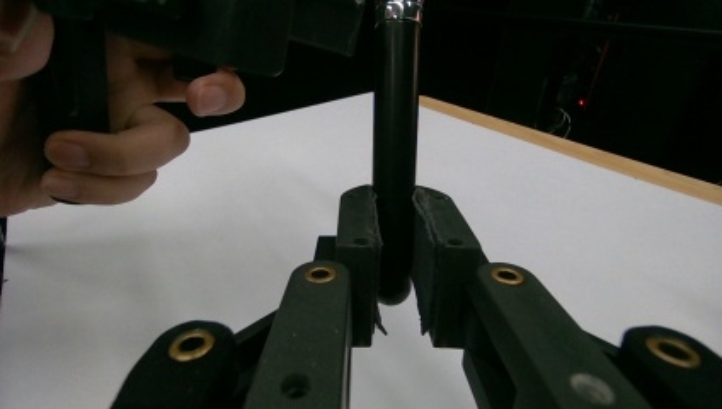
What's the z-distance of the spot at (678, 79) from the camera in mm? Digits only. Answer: 1261
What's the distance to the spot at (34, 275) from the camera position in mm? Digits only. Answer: 252
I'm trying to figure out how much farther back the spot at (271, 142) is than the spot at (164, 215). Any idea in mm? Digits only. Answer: 127
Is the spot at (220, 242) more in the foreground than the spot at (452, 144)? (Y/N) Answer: Y
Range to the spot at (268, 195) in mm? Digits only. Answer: 341
